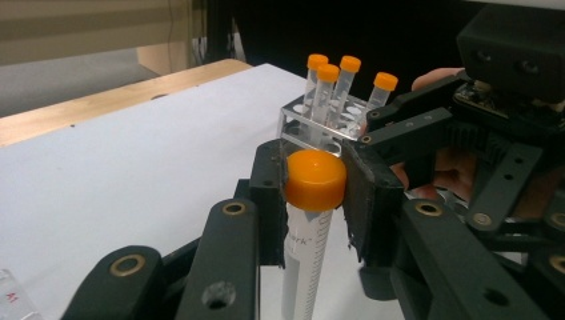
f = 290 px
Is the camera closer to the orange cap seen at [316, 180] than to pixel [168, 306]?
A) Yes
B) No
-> B)
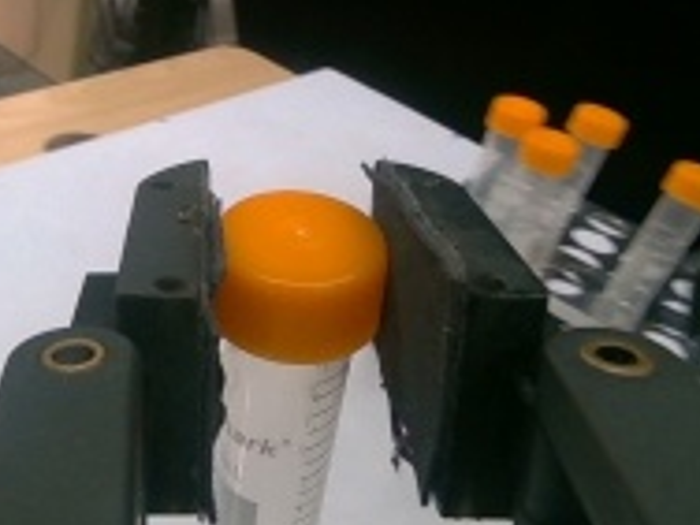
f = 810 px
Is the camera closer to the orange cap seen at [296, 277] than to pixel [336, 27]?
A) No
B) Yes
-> B)
